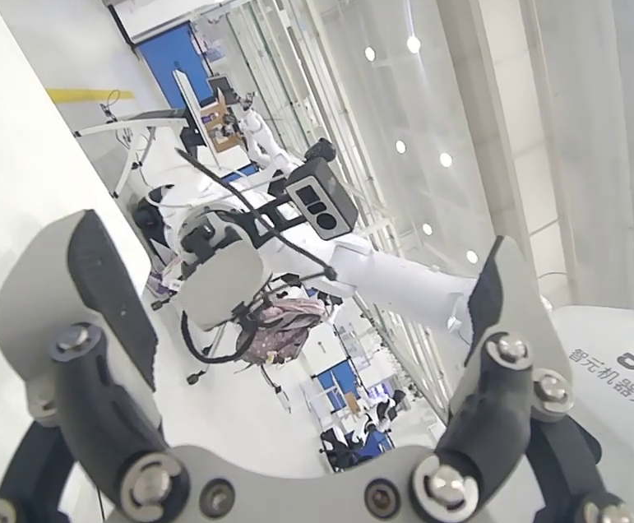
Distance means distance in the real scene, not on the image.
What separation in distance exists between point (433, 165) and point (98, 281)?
5.874 metres

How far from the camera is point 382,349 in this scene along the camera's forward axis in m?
5.672

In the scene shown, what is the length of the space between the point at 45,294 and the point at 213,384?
3.041m

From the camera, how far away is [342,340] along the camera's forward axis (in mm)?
5546

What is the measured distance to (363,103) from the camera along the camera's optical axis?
19.651 feet

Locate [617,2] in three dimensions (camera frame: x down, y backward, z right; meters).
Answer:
(-1.835, -2.565, 2.150)

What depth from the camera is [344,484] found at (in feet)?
0.222

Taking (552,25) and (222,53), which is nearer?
(552,25)

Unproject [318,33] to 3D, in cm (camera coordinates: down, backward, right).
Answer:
(-337.1, -548.7, 3.3)

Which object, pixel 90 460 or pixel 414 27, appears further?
pixel 414 27

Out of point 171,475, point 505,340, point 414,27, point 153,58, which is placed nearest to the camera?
point 171,475

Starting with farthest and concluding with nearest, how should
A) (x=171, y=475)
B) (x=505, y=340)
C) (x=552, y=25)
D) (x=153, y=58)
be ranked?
(x=153, y=58) → (x=552, y=25) → (x=505, y=340) → (x=171, y=475)

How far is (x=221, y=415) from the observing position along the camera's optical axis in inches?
109.72

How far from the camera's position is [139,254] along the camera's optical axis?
28.24 inches

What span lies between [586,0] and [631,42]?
0.473m

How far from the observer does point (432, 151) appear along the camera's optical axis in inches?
213.70

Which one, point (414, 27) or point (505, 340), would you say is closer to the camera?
point (505, 340)

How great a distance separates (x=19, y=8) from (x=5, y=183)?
2.882 m

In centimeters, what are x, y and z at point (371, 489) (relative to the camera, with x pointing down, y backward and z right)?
(3.8, -6.9, 0.9)

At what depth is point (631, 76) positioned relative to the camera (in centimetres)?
278.2

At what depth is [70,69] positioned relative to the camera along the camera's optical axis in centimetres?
270.7

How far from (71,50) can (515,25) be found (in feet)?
12.609

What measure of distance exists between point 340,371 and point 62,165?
17.243 feet
